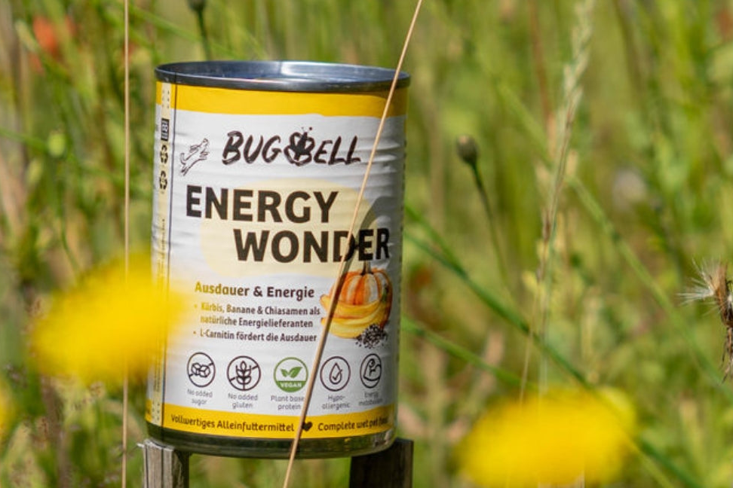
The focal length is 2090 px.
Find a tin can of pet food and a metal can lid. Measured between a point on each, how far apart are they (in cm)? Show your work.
Tin can of pet food: pixel (278, 255), depth ≈ 58.0 cm
Metal can lid: pixel (281, 77), depth ≈ 61.4 cm
Difference across the image ≈ 5.3 cm
Depth difference = 61.4 - 58.0 = 3.4 cm
Straight-line distance = √(difference across the image² + depth difference²) = √(5.3² + 3.4²) = 6.3 cm
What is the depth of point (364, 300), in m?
0.596
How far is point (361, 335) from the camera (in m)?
0.598
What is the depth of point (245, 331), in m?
0.584
